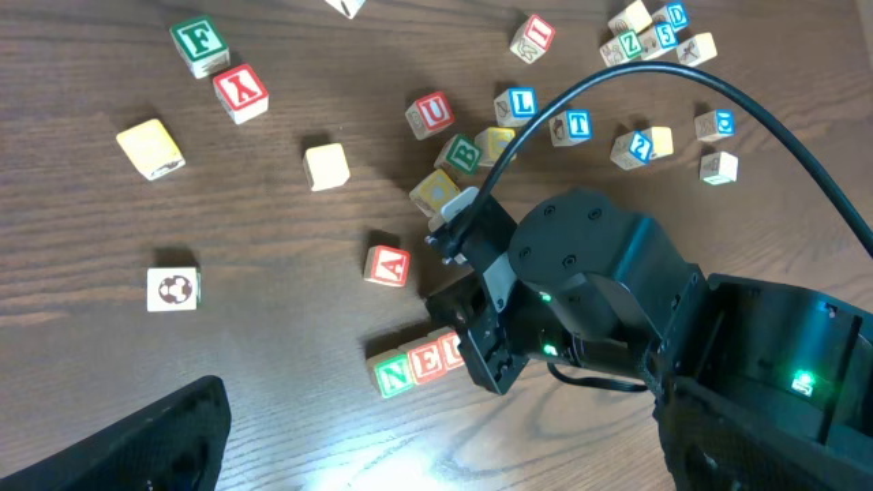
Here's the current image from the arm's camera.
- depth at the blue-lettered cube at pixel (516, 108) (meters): 0.436
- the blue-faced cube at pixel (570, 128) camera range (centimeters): 45.9
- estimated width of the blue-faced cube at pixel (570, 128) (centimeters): 4.5
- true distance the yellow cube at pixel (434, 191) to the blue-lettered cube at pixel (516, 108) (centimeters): 12.4
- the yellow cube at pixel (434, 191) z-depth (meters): 0.398
